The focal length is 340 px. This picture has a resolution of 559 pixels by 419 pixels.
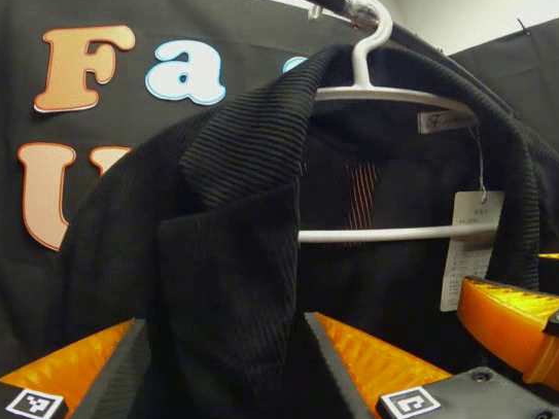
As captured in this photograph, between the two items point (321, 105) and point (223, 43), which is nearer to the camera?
point (321, 105)

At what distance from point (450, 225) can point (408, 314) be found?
68mm

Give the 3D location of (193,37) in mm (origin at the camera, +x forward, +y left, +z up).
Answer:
(834, 244, 582)

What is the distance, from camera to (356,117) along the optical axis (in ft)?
0.617

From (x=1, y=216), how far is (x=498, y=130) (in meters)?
0.958

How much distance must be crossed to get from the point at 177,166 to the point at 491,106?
0.584 ft

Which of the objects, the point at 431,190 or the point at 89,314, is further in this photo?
the point at 431,190

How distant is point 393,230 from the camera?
184mm

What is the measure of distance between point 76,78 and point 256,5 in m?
0.693

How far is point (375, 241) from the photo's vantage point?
18.8 cm

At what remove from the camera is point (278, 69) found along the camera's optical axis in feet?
3.062

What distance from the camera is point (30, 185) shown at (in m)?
0.638

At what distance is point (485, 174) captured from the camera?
0.184 meters

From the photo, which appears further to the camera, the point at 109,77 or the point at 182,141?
the point at 109,77

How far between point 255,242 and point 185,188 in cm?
5.1

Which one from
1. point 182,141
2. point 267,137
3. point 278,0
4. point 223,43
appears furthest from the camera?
point 278,0

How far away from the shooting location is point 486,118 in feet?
0.504

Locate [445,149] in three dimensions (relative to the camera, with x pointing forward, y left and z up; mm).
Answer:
(190, -108, 39)

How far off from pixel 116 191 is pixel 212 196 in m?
0.067

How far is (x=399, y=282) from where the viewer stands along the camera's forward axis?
192mm

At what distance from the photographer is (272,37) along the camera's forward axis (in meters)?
0.943

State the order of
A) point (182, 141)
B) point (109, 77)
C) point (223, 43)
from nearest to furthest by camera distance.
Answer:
point (182, 141) < point (109, 77) < point (223, 43)

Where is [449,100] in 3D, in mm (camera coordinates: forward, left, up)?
(170, -105, 69)
